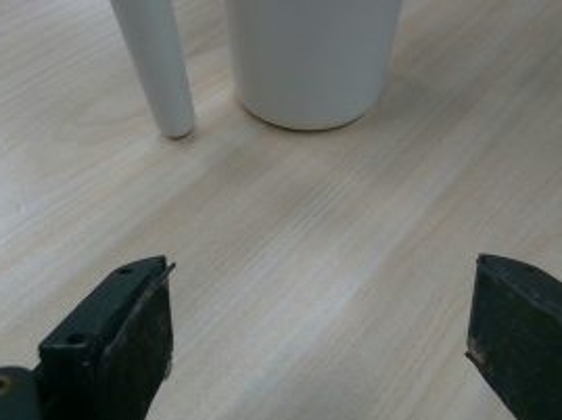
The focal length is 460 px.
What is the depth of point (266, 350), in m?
0.144
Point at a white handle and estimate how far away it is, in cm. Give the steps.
Location: (157, 74)
Edges: (138, 72), (181, 56)
Size in pixels = √((181 − 138)² + (72 − 56)²) = 46 px
Physical size ≈ 1.7 cm
Distance from the camera = focal length × physical size / size in pixels = 460 × 1.7 / 46 = 17.0 cm
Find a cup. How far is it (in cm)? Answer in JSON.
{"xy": [314, 63], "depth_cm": 17.4}
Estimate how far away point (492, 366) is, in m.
0.091
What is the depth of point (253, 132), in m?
0.203
